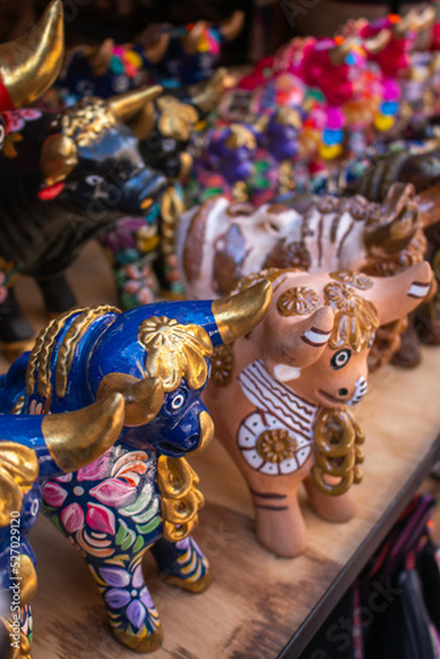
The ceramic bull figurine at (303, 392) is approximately 72 millimetres in width.
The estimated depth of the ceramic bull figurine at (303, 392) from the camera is 436 millimetres.
